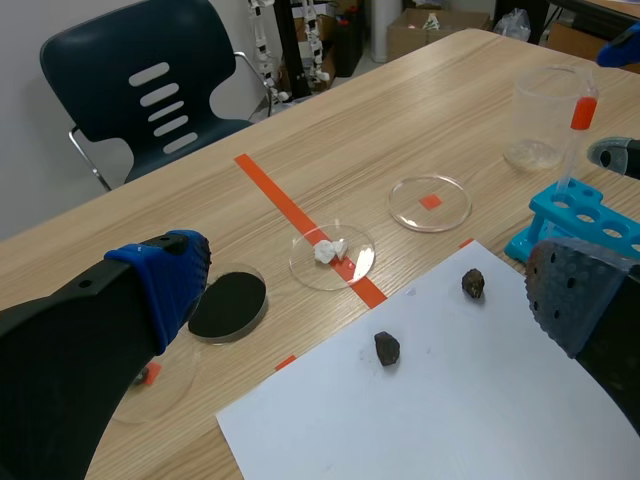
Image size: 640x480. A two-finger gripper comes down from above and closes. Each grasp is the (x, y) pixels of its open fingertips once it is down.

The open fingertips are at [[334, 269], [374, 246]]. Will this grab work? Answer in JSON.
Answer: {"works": false, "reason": "slips"}

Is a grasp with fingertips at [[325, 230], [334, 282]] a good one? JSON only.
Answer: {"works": true}

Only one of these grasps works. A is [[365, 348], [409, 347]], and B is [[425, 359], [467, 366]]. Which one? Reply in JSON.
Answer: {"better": "A", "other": "misses"}

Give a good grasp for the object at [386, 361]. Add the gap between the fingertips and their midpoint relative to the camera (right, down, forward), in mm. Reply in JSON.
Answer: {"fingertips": [[363, 353], [411, 349]], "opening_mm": 41, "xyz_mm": [54, 89, 332]}

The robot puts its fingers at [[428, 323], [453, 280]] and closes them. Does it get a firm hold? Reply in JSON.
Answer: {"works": false, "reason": "slips"}

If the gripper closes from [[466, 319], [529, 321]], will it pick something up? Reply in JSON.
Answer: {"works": false, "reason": "misses"}

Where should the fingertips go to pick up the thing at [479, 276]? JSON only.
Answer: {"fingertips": [[450, 291], [491, 285]]}

